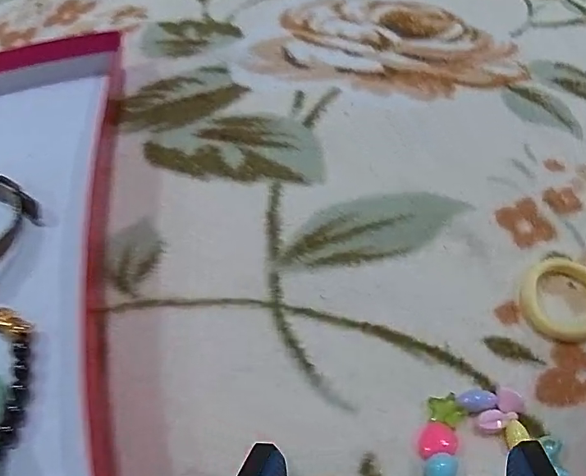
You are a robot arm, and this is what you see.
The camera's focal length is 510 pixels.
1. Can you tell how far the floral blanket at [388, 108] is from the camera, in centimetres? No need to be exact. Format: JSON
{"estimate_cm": 25}
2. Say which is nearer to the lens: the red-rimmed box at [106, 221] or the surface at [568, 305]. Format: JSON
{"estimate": "surface at [568, 305]"}
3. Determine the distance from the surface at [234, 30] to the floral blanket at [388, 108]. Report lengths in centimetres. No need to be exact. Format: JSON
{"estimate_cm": 11}
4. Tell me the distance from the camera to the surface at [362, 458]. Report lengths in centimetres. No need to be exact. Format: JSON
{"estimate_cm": 14}
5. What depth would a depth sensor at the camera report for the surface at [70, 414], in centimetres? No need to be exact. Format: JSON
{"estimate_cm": 15}
